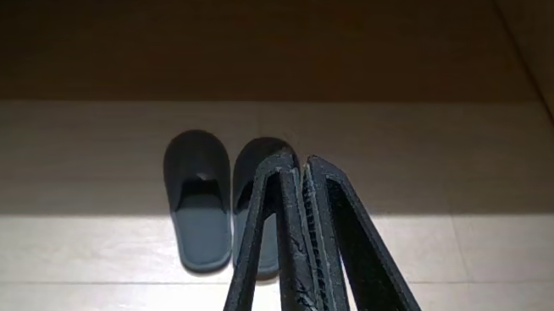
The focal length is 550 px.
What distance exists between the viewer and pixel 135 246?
32.85 inches

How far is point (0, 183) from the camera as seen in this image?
898mm

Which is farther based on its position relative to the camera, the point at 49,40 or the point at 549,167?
the point at 49,40

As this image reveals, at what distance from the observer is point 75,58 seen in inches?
43.85

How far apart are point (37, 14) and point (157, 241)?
663 mm

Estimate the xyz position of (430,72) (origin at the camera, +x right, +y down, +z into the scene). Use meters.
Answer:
(0.312, -0.169, 1.140)

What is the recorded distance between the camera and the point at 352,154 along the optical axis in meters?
0.981

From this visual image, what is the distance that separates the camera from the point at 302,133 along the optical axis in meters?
1.008

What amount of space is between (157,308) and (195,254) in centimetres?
9.8

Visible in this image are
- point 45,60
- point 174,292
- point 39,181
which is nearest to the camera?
point 174,292

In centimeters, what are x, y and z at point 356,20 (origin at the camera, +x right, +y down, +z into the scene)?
(17.4, -29.9, 124.3)

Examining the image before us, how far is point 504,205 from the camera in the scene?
0.923 meters

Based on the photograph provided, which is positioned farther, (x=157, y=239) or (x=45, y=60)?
(x=45, y=60)

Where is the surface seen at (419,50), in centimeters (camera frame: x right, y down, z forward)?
(30.0, -22.2, 118.5)

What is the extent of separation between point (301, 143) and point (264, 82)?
18.7 centimetres

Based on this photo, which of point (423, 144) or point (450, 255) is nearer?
point (450, 255)

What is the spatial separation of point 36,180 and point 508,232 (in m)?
0.786

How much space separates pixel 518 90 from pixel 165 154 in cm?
70.9

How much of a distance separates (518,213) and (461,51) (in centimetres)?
41.8

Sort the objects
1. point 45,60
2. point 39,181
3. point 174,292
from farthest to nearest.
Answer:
1. point 45,60
2. point 39,181
3. point 174,292

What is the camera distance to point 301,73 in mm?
1117

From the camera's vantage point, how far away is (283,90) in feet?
3.556

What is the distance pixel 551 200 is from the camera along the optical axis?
3.061 ft
